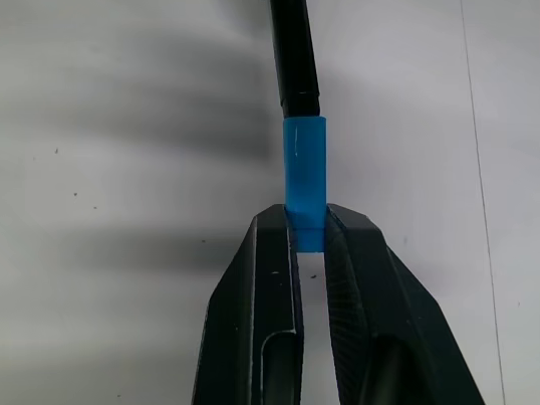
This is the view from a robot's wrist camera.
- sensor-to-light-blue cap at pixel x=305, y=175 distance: 9.4 centimetres.
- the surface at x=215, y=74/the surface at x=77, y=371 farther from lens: The surface at x=215, y=74.
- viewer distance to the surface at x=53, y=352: 11.3 centimetres.
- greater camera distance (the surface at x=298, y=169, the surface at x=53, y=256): The surface at x=53, y=256.
